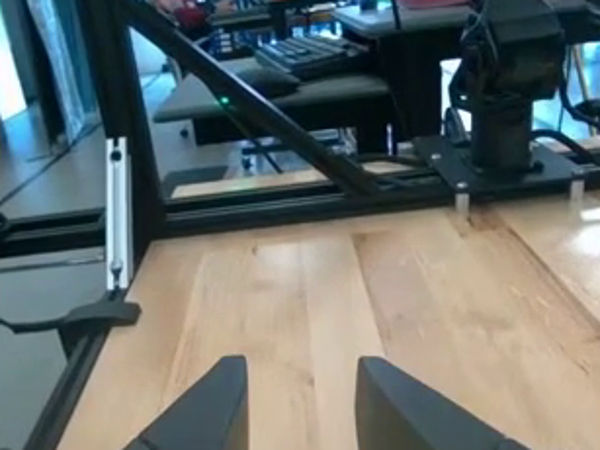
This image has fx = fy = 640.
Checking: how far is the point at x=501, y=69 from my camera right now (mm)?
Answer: 577mm.
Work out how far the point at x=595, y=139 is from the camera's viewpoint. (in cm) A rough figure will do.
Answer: 71cm.
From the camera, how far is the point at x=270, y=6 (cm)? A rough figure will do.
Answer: 360cm.
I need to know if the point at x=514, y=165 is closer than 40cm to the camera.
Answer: No.
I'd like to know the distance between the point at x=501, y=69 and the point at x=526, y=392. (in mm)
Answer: 321mm.
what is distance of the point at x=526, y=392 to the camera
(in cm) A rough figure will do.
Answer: 35cm.
